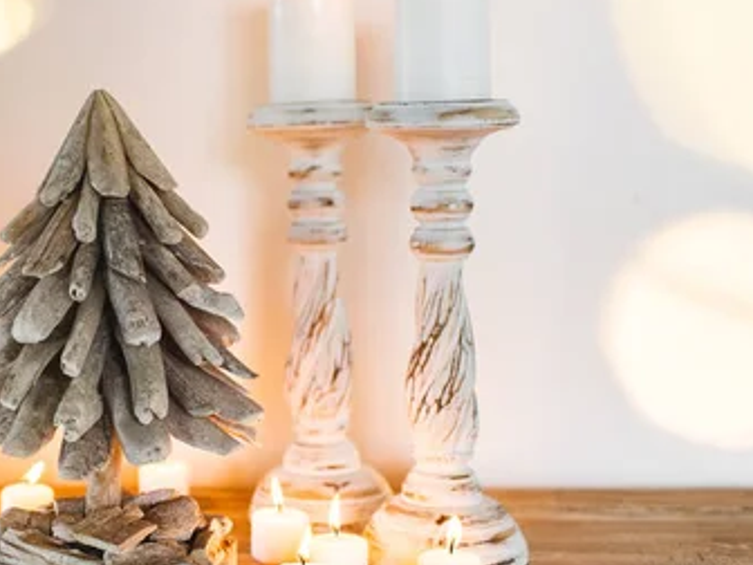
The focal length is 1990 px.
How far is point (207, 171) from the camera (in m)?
1.446
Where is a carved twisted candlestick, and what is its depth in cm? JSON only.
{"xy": [442, 348], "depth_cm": 127.2}
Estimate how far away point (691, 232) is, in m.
1.400
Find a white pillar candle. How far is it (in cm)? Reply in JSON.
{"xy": [442, 14], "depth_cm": 123.8}
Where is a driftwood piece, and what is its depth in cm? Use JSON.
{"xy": [106, 153], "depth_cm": 121.3}
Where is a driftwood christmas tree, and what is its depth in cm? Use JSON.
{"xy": [110, 397], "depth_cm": 120.8}
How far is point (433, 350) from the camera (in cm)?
127.5
